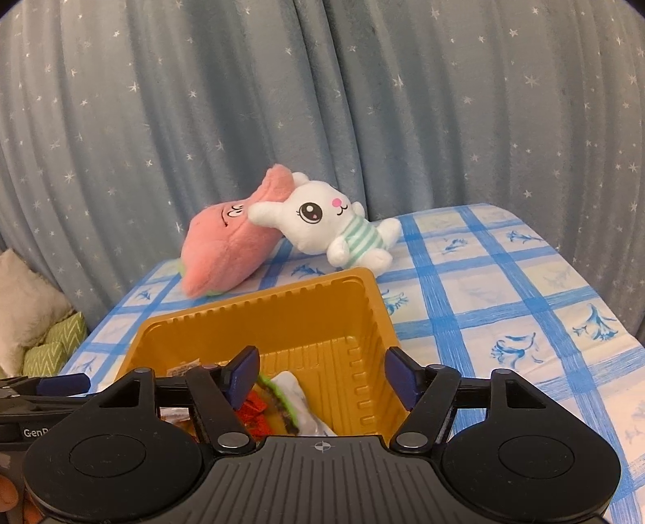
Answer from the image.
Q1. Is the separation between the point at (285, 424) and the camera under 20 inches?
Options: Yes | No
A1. Yes

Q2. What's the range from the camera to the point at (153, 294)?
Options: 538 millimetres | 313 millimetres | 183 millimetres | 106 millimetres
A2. 538 millimetres

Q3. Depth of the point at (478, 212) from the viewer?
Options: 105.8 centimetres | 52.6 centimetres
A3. 52.6 centimetres

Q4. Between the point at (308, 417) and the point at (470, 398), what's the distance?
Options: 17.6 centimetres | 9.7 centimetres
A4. 17.6 centimetres

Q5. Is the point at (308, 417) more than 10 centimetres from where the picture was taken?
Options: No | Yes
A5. Yes

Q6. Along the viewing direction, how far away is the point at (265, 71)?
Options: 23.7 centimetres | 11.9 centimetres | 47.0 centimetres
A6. 47.0 centimetres

